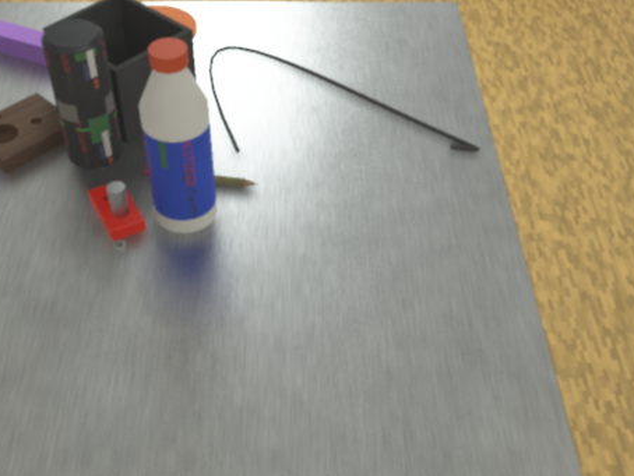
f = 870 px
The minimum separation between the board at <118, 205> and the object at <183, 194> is 1.3 cm.
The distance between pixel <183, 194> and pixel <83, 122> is 12.8 cm.
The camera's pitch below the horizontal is 44 deg.
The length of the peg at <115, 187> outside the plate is 2.9 cm.
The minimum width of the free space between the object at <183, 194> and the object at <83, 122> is 7.0 cm.
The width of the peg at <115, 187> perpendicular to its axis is 1.6 cm.
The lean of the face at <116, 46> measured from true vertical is 0 deg.
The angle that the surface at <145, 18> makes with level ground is 89 deg.
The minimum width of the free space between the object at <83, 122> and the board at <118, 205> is 3.4 cm.
